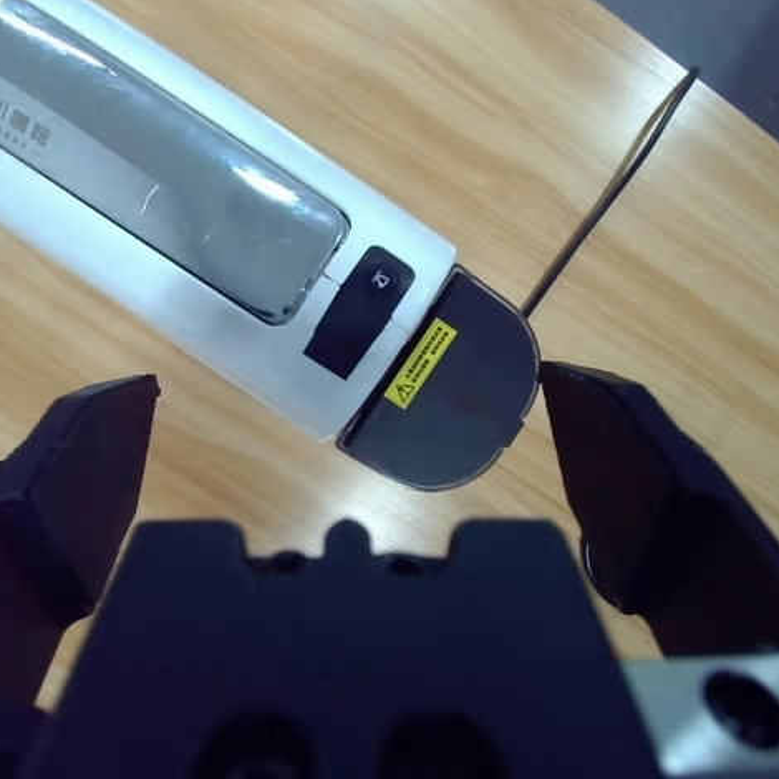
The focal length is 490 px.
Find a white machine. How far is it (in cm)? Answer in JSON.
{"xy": [96, 145], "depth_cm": 17.3}
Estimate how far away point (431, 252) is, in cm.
19.0
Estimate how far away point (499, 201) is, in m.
0.404
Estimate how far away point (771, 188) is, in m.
0.413
